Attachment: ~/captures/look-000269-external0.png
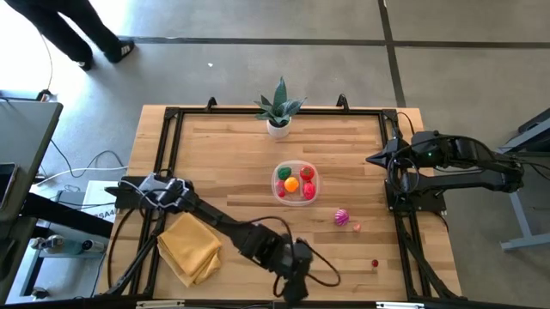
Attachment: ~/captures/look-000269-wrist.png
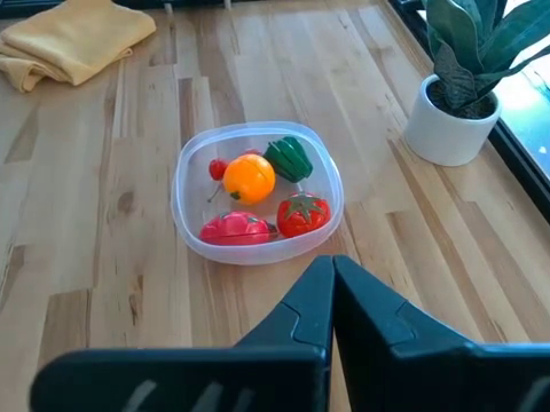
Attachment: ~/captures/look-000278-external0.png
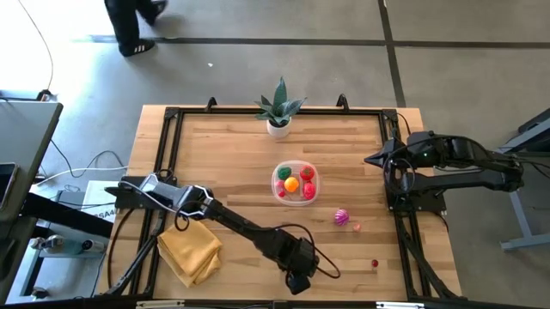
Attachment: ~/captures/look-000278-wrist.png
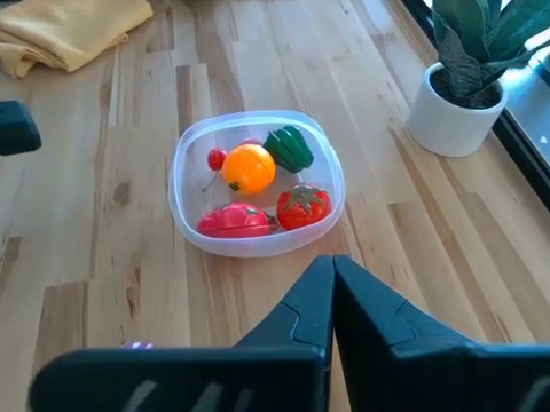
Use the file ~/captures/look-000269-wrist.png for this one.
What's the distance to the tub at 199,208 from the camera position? About 435 mm
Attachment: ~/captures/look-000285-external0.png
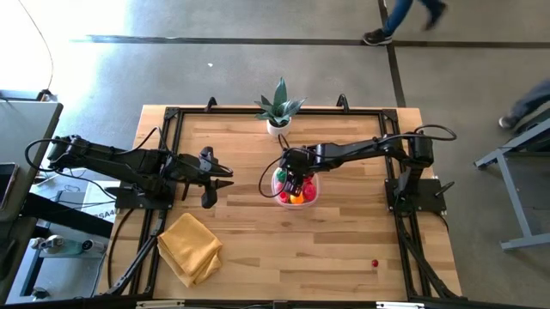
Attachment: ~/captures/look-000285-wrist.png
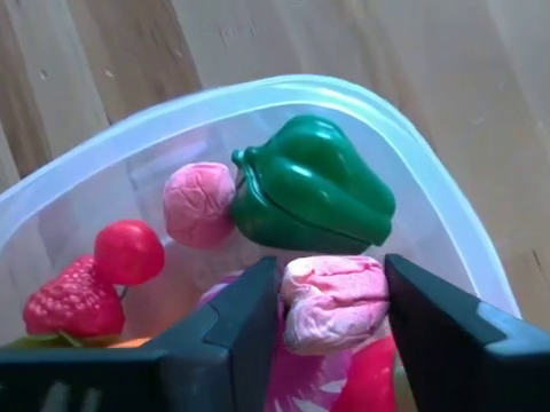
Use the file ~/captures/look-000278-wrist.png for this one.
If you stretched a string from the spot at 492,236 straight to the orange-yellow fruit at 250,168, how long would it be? About 278 mm
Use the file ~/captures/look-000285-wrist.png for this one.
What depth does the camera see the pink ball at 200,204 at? About 130 mm
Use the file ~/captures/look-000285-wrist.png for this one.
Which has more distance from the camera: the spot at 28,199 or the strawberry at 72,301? The spot at 28,199
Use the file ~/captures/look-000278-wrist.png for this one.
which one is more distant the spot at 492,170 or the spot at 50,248 The spot at 492,170
